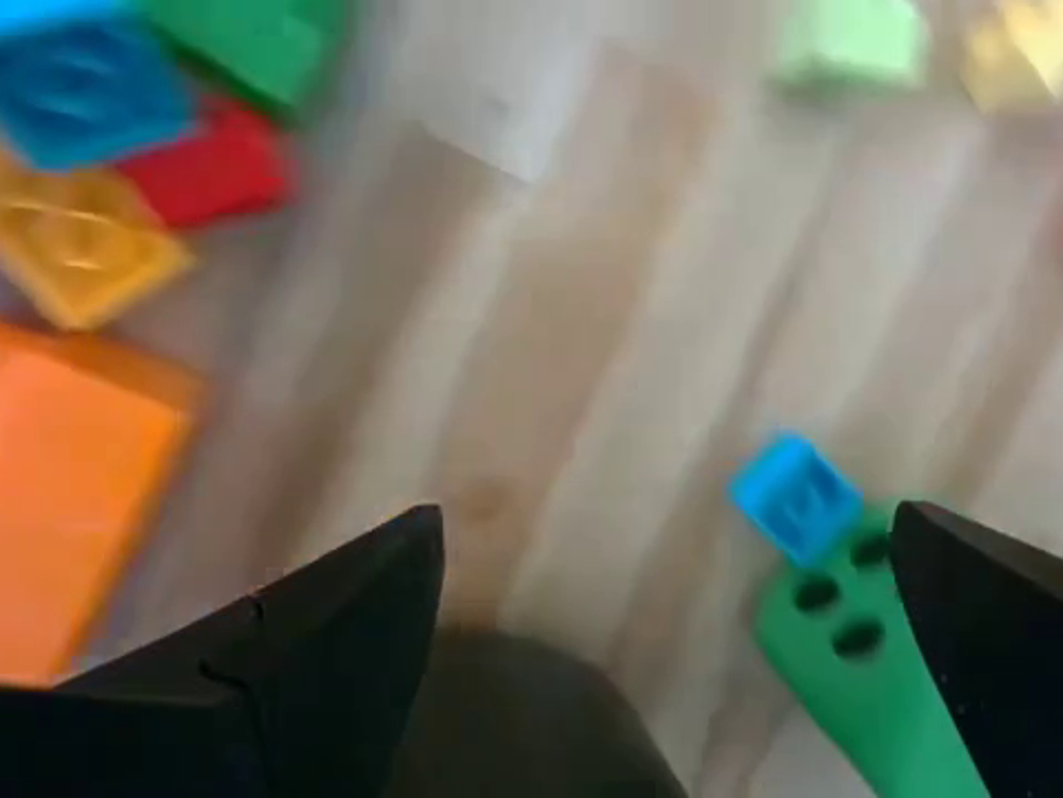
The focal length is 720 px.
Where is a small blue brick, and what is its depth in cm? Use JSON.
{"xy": [791, 493], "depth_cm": 24.3}
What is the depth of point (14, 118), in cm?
13.9
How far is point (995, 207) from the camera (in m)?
0.26
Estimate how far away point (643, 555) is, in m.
0.26
